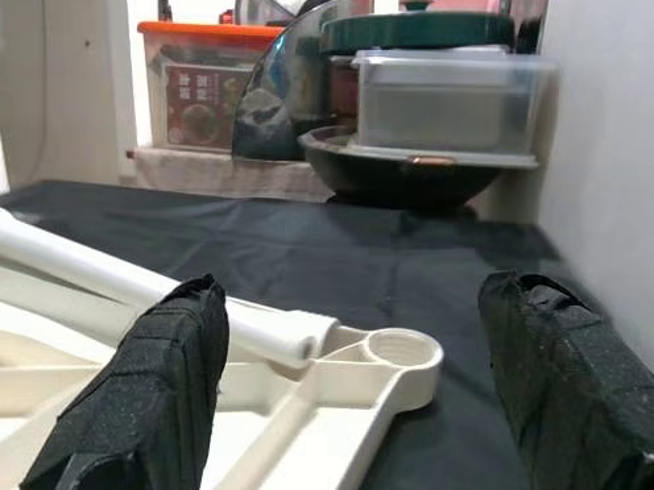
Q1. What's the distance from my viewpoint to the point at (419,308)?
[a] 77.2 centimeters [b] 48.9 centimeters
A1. b

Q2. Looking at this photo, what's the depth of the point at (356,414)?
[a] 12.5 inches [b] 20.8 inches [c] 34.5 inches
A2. a

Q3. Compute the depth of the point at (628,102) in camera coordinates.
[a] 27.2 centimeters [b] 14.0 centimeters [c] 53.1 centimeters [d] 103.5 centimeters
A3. c

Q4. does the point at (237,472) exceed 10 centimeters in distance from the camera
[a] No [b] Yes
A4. b

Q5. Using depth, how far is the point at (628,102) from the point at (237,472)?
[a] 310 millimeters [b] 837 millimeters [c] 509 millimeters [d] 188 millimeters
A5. c

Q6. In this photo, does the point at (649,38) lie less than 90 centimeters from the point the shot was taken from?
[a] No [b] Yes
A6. b

